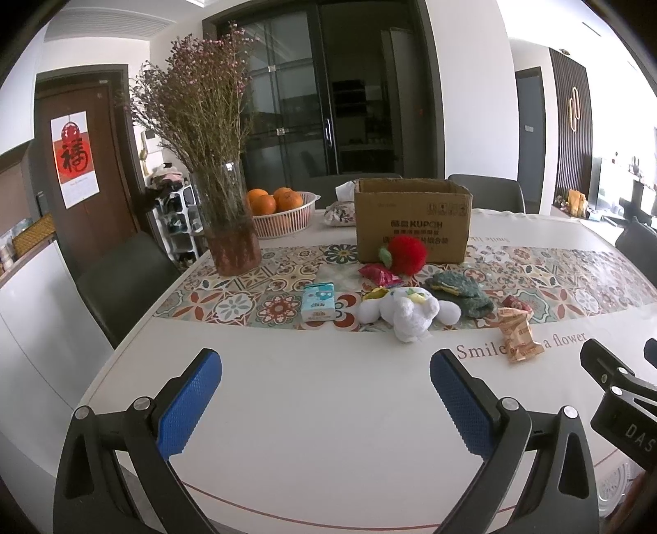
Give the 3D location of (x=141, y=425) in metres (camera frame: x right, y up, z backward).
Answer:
(-0.056, -0.045, -0.052)

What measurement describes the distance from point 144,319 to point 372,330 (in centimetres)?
46.9

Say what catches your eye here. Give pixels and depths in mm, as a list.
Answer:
- dark green knitted sock (460, 294): 353 mm
- white bench (312, 411): 265 mm
- small red snack packet (380, 275): 445 mm
- open brown cardboard box (413, 220): 453 mm
- fluffy white plush toy (405, 312): 300 mm
- bright tile-pattern strip (246, 296): 476 mm

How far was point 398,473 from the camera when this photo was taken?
0.188 meters

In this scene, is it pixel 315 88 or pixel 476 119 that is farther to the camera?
pixel 315 88

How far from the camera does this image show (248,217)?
1.749 ft

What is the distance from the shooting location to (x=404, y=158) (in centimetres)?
164.2

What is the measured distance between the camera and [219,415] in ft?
0.863

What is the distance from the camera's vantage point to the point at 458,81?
3.470 ft

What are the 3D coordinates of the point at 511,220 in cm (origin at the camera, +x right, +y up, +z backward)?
(63.7, 20.0, -67.4)

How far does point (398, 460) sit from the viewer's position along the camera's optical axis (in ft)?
0.659

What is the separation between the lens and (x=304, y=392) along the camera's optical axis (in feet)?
0.946

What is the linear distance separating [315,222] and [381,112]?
1.311m

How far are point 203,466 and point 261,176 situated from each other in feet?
6.193

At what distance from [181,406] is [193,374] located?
16 mm

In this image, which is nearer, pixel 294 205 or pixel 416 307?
pixel 416 307

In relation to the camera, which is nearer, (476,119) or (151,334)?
(151,334)

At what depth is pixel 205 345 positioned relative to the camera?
0.371 meters
